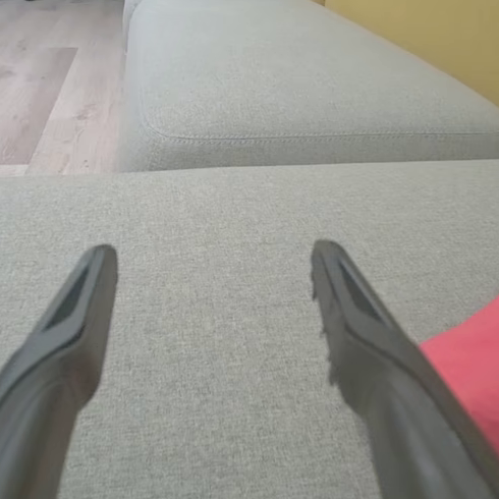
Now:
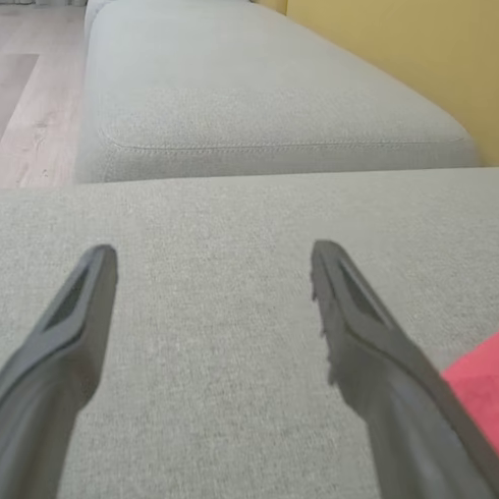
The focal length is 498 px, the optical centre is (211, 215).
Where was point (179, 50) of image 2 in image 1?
[220, 42]
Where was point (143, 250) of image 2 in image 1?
[195, 234]
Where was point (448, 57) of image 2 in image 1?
[494, 47]
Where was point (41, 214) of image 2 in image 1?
[96, 199]
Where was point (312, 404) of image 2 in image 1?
hidden
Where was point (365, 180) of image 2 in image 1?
[411, 170]
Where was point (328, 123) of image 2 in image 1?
[371, 114]
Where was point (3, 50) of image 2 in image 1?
[43, 44]
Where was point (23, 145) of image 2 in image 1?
[64, 136]
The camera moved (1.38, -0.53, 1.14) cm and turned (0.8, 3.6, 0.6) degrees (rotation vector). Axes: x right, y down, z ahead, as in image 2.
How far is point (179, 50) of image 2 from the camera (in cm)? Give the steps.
Same point in image 1: (220, 42)
Lens distortion: small
With the camera's turn undone = (220, 42) rotated by (-0.8, -3.6, -0.6) degrees = (187, 50)
Shift in x = 187 - 179 = 8 px, too small to triangulate
Depth by eye: about 89.9 cm
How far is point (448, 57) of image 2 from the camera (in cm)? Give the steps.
Same point in image 1: (494, 47)
Lens distortion: too large to triangulate
Depth by eye: about 82.0 cm
